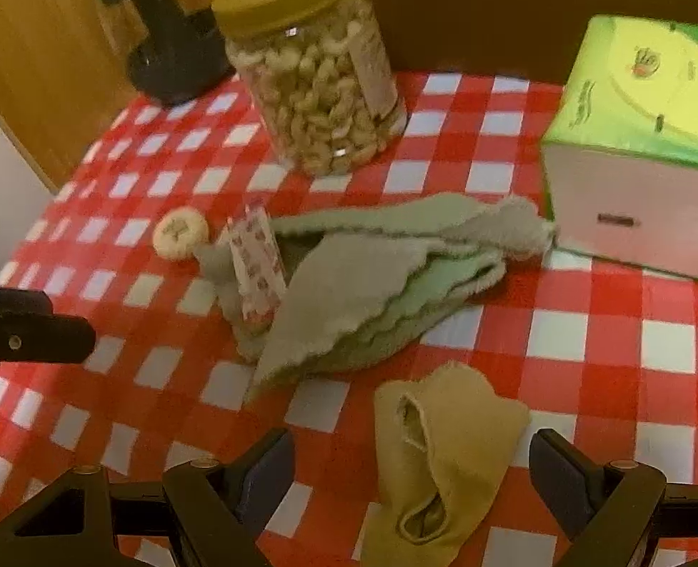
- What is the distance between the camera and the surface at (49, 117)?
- approx. 19.7 inches
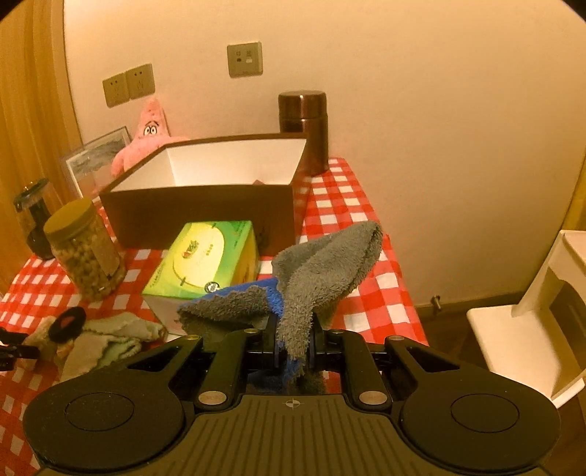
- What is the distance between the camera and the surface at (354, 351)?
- approx. 3.2 inches
